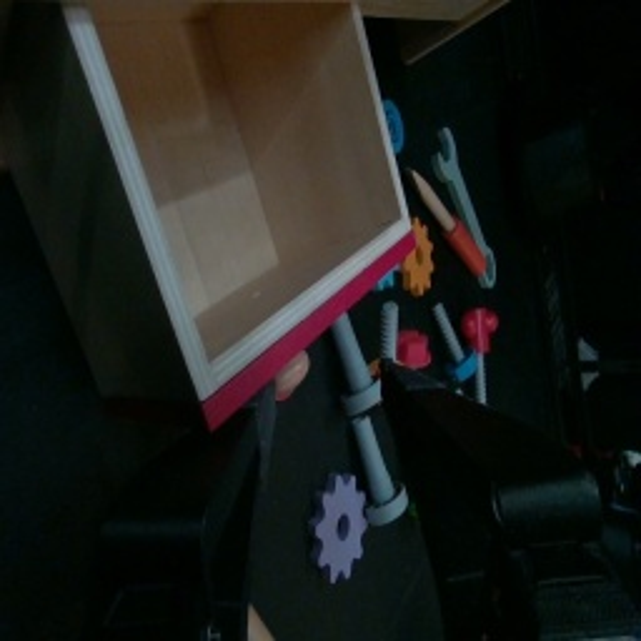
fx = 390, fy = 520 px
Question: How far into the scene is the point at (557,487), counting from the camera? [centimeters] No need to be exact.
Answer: about 7 cm

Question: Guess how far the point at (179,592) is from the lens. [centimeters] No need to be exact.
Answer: about 7 cm

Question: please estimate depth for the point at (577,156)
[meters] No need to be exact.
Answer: about 0.55 m

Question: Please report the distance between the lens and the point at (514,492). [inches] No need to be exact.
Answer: about 3 in

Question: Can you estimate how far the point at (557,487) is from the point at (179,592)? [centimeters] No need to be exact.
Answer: about 7 cm

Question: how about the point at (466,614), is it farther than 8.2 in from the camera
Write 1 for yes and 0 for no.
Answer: 0

